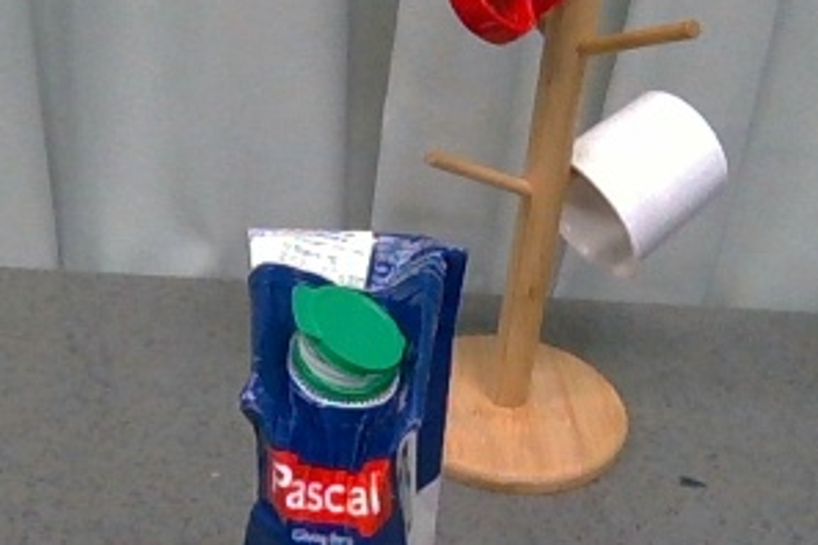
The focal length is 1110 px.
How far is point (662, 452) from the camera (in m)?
0.586
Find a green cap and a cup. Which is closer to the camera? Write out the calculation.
Green cap: pixel (345, 356), depth ≈ 29.3 cm
Cup: pixel (651, 163), depth ≈ 51.4 cm
Compare the depths: 29.3 < 51.4
Closer to the camera: green cap
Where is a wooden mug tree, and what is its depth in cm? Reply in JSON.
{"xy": [535, 419], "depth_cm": 58.5}
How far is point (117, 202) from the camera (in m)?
0.697
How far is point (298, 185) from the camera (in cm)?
67.9
